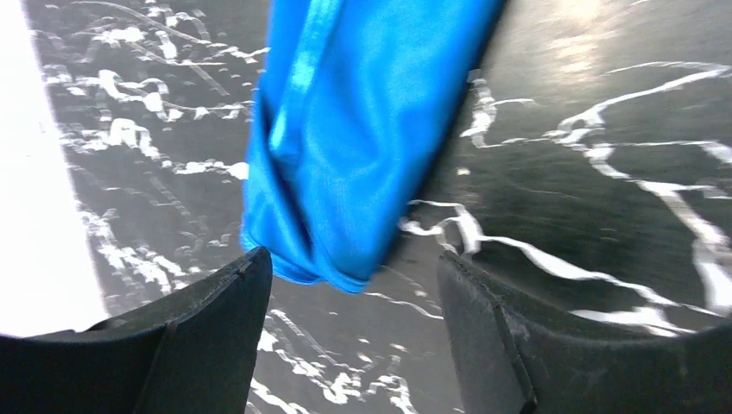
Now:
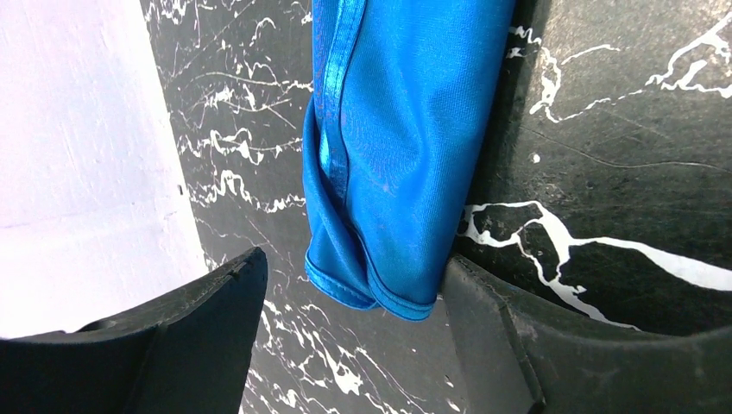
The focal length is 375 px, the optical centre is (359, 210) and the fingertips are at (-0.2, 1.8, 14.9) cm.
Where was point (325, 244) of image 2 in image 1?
[269, 221]
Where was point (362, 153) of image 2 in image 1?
[319, 146]
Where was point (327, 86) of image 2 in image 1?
[293, 82]
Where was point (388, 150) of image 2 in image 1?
[348, 148]
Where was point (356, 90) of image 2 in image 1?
[323, 91]
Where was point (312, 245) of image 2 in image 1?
[251, 219]
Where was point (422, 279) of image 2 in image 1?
[369, 262]
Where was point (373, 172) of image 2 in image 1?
[329, 164]
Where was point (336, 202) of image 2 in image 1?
[285, 185]
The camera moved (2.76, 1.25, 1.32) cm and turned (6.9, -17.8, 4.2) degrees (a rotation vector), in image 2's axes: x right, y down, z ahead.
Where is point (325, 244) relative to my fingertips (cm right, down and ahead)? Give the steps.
Match in image 1: (269, 221)
Lens distortion: small
Without the rotation = (269, 221) rotated by (-6.9, 17.8, -4.2) degrees = (390, 268)
Disparity in x = 390 - 325 = 65 px
Pixels from centre = 390 - 359 = 31 px
Depth = (focal length * move right - pixels from centre * move ahead) / disparity = (375 * 2.76 - 31 * 1.32) / 65 = (1035 - 40.92) / 65 = 994.08 / 65 = 15.3 cm
Right of the camera = (x - centre x) * depth / focal length = (325 - 359) * 15.3 / 375 = -1.4 cm
Down from the camera = (y - centre y) * depth / focal length = (244 - 210) * 15.3 / 375 = 1.4 cm
Offset = (right, down, depth) - fingertips = (-1.4, 1.4, 15.3) - (-0.2, 1.8, 14.9) = (-1.2, -0.4, 0.4) cm
Between the fingers? maybe
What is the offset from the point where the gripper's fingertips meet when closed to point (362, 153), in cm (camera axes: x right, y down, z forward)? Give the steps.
Match in image 1: (319, 146)
Lens distortion: small
Without the rotation = (319, 146) rotated by (-6.9, 17.8, -4.2) degrees = (434, 190)
Disparity in x = 434 - 362 = 72 px
Pixels from centre = 434 - 359 = 75 px
Depth = (focal length * move right - pixels from centre * move ahead) / disparity = (375 * 2.76 - 75 * 1.32) / 72 = (1035 - 99) / 72 = 936 / 72 = 13.0 cm
Right of the camera = (x - centre x) * depth / focal length = (362 - 359) * 13.0 / 375 = 0.1 cm
Down from the camera = (y - centre y) * depth / focal length = (153 - 210) * 13.0 / 375 = -2.0 cm
Offset = (right, down, depth) - fingertips = (0.1, -2.0, 13.0) - (-0.2, 1.8, 14.9) = (0.3, -3.8, -1.9) cm
Between the fingers? no
